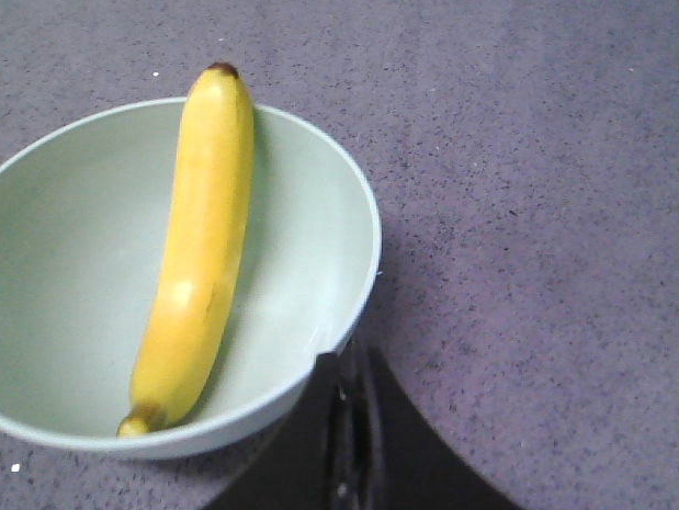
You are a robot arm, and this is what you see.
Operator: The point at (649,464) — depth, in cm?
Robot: Around 27.7 centimetres.
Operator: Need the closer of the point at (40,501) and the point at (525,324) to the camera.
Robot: The point at (40,501).
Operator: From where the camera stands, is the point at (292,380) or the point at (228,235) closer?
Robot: That would be the point at (292,380).
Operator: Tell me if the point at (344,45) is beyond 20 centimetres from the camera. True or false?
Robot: true
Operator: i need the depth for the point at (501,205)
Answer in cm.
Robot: About 38.5 centimetres from the camera.
